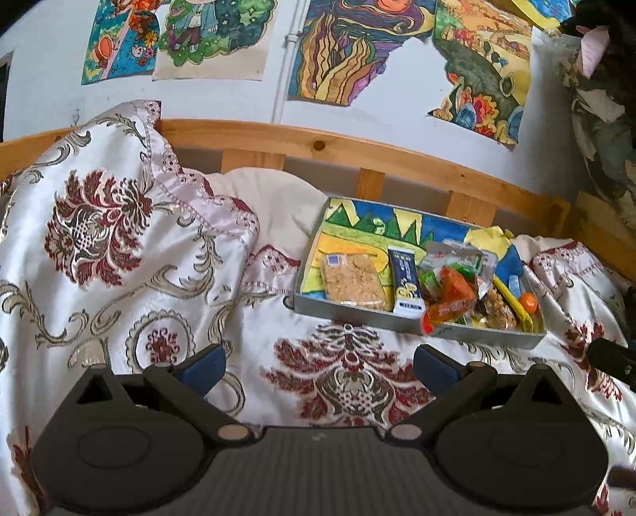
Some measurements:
### how far the spot at (352, 299) from the small orange fruit at (528, 301)
[cm]
26.0

### Work out how far the spot at (88, 142) is from the camera's viewpoint. [cm]
27.8

### Tell me which of the wooden bed rail at (358, 154) and the orange packet at (449, 296) sits nearer to the lens.
orange packet

### What's the range from the camera to the shallow grey tray at (358, 318)? [cm]
34.1

### How far does the small orange fruit at (528, 301) lie from the point of view of this shot? [cm]
34.4

